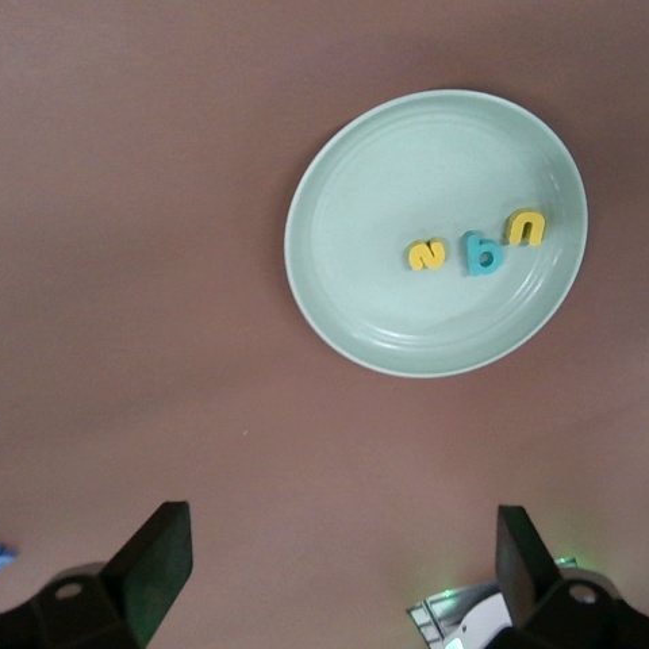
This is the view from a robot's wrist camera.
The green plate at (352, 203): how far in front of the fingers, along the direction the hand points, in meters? 0.190 meters.
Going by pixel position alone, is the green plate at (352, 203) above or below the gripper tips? Above.
